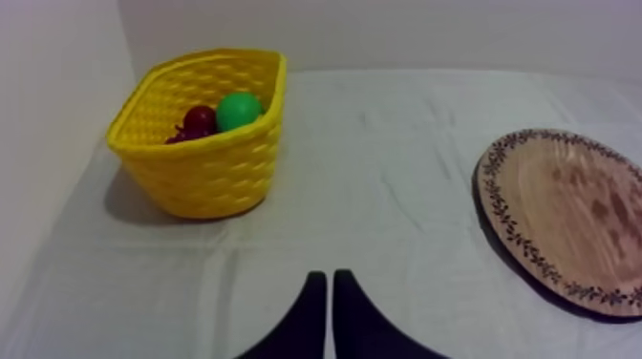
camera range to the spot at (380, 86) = 0.585 m.
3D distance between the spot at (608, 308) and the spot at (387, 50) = 0.536 m.
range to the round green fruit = 0.437 m.
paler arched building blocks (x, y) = Not found.
